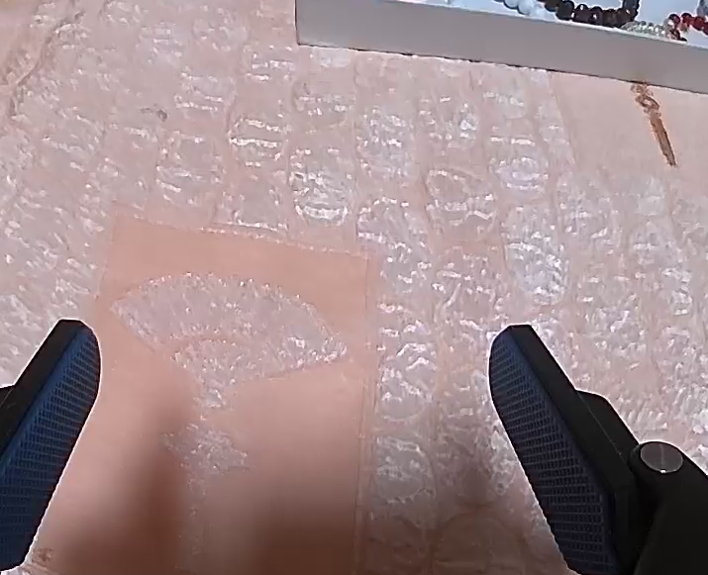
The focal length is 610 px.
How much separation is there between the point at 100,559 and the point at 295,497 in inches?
2.38

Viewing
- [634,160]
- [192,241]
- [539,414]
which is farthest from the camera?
[634,160]

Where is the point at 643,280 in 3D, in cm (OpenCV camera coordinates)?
(11.2, 0.1, 21.8)

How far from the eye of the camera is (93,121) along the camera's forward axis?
244mm

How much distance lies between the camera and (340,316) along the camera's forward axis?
0.670 ft

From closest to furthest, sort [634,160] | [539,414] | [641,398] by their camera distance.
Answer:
[539,414] → [641,398] → [634,160]

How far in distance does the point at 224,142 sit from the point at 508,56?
14.5 centimetres

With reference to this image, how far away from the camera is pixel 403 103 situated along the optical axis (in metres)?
0.260

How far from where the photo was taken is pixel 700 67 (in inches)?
10.60

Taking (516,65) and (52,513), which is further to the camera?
(516,65)

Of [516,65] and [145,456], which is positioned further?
[516,65]

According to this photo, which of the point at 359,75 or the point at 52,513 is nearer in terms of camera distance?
the point at 52,513

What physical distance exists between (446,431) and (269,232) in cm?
9.5

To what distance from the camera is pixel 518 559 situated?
0.539 feet

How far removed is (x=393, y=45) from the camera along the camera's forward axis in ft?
0.907

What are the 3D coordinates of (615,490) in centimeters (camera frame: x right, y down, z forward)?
(3.5, 2.8, 7.4)

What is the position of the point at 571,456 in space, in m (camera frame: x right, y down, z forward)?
(0.032, 0.026, 0.084)

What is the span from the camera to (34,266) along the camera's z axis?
203mm

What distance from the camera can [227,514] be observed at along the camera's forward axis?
0.167 metres

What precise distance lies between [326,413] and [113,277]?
89mm

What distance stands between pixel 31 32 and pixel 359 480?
0.284m

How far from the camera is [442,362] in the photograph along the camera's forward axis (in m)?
0.197

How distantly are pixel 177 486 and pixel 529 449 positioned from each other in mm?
110
